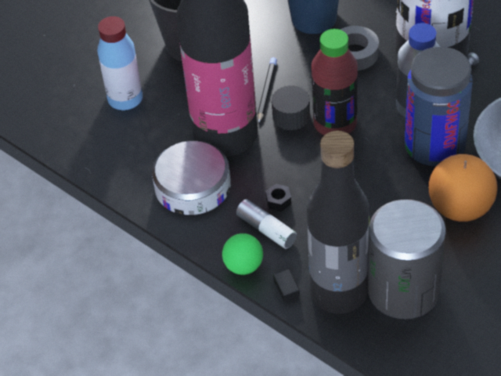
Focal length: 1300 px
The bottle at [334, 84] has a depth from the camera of 1.43 m.
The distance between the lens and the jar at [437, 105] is 1.37 m.
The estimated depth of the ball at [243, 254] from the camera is 1.35 m.
